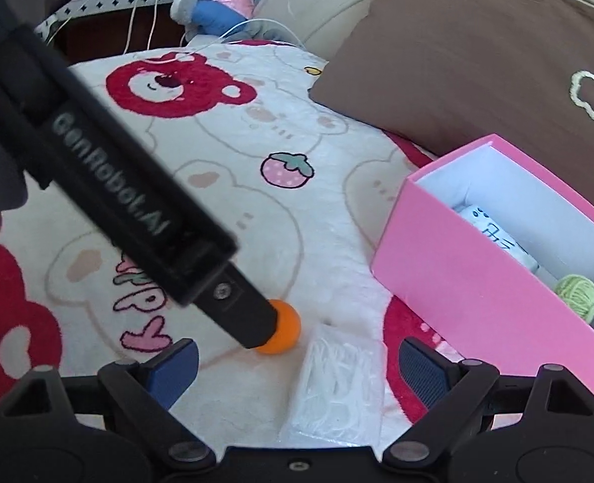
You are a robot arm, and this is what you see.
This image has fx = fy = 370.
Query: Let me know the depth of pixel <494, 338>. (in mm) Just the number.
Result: 257
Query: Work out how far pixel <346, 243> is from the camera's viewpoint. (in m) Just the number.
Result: 0.366
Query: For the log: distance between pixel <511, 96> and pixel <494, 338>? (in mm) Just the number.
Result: 344
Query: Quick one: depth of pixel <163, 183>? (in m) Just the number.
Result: 0.082
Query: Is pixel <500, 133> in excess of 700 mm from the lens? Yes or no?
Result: No
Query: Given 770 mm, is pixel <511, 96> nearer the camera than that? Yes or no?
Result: Yes
